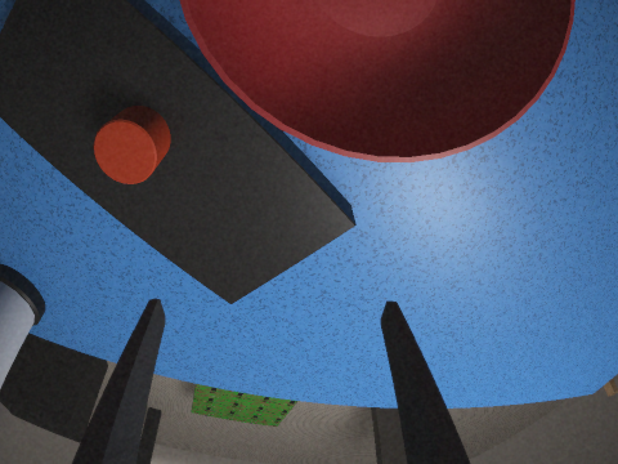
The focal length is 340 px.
The camera is separated from the box at pixel (213, 166) by 19.1 centimetres.
distance from the box at pixel (213, 166) to the cylinder at pixel (131, 145) is roughly 5.2 centimetres
The distance between the lens and the point at (182, 159) is 18.7 centimetres.
Of the cylinder at pixel (131, 145) and the point at (177, 331), the camera is farther from the point at (177, 331).
Of the pair the point at (604, 231) and the point at (389, 130), the one farther out is the point at (604, 231).
